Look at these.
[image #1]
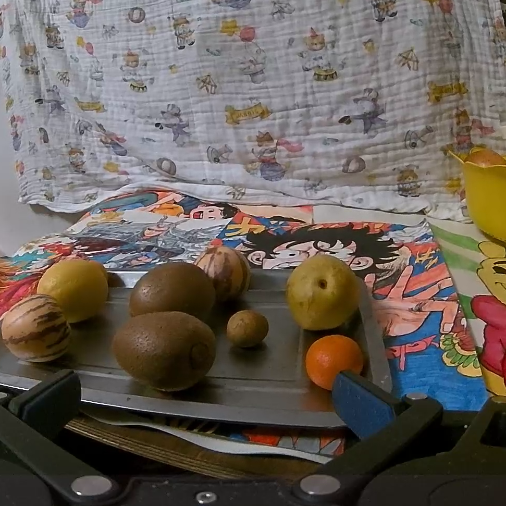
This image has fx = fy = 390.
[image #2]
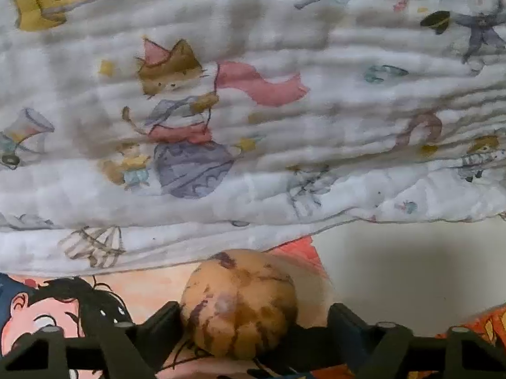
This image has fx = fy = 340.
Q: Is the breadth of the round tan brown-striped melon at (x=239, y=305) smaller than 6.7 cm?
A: Yes
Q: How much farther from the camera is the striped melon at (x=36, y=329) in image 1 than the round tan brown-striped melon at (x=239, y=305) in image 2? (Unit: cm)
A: 12.1
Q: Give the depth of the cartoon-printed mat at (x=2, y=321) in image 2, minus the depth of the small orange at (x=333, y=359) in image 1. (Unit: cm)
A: -6.8
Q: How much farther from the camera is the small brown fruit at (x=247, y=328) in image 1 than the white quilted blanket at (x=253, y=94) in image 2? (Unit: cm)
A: 12.5
